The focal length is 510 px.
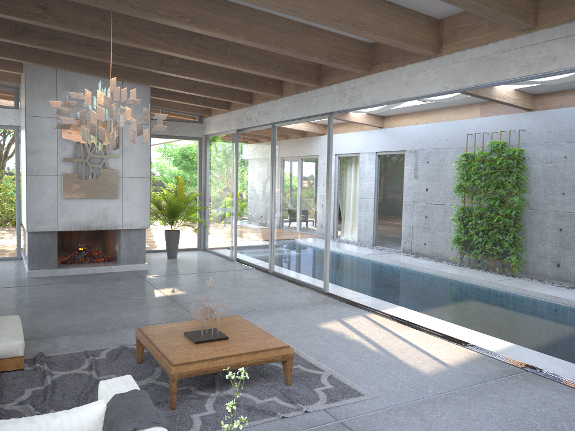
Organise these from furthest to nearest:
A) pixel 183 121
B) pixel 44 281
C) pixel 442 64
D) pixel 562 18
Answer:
pixel 183 121 → pixel 44 281 → pixel 442 64 → pixel 562 18

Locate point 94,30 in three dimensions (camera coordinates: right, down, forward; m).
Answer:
(-2.28, -2.19, 6.03)

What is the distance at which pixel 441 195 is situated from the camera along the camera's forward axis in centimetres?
1126

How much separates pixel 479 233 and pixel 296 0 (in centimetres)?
705

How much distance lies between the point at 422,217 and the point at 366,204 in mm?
2072

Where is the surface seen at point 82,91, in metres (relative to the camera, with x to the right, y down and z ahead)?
(-3.52, -2.12, 8.74)

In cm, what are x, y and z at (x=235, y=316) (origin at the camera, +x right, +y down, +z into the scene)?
(-52, 102, 512)

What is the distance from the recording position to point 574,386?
14.4ft

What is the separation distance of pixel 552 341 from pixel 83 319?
5520mm

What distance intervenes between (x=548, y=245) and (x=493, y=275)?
1101 mm

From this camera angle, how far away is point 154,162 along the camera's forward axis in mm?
11577

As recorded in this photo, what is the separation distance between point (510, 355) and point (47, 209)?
7.35 meters

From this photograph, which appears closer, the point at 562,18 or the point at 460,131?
the point at 562,18

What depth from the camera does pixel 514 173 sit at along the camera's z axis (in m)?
9.37

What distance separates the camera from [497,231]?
32.5 feet

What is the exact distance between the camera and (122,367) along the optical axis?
4.60 metres

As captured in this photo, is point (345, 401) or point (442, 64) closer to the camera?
point (345, 401)

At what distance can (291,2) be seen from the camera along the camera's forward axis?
4648 millimetres

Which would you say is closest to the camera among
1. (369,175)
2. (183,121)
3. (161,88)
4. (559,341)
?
(559,341)

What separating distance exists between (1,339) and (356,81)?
16.6ft

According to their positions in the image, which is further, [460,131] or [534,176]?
[460,131]

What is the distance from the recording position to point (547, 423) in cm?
372

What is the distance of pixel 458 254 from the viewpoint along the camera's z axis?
10839mm
